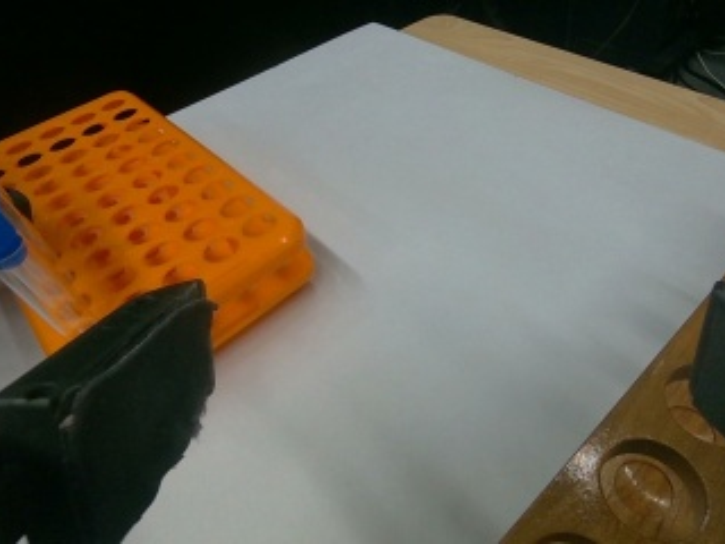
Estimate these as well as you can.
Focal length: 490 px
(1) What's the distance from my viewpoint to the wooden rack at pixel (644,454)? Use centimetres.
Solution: 11.6
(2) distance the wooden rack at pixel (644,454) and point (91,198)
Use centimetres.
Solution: 29.8
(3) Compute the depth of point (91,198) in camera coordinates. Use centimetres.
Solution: 29.3
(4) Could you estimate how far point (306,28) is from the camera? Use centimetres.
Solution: 123.4
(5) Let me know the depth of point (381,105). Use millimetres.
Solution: 411
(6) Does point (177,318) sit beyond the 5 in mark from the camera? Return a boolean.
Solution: False
